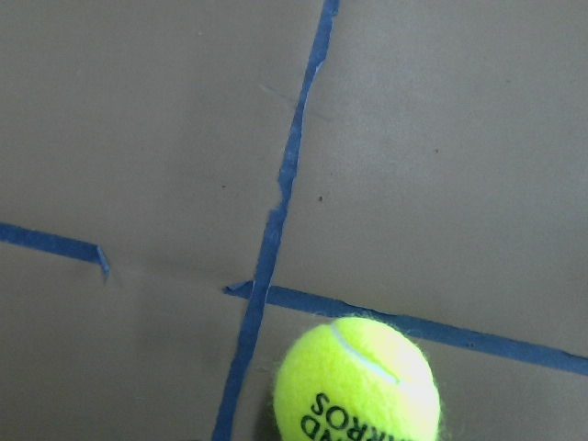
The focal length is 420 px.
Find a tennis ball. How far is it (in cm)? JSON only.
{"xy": [354, 381], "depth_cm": 15.7}
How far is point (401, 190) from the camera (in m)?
0.243
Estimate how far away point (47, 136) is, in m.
0.249
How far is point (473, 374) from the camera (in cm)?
21.9
